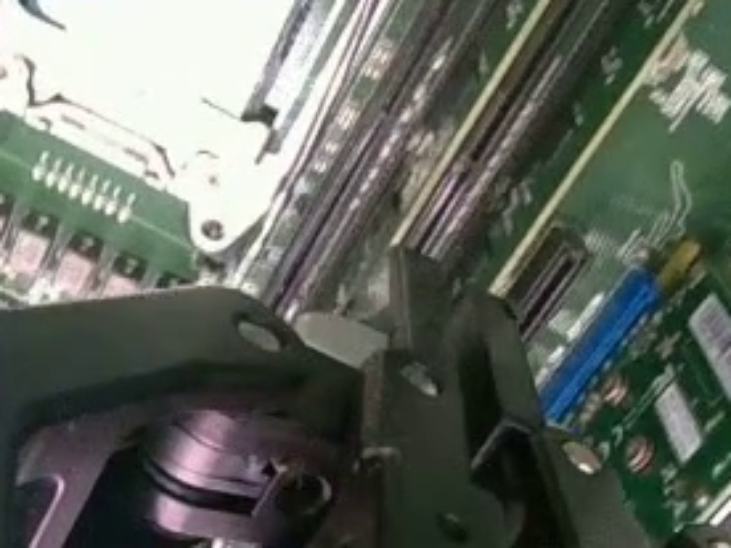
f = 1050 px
pixel (139, 250) camera range: 23.1 cm
spatial distance pixel (464, 491) to pixel (178, 538): 3.0 cm
pixel (451, 387) distance to camera: 13.0 cm
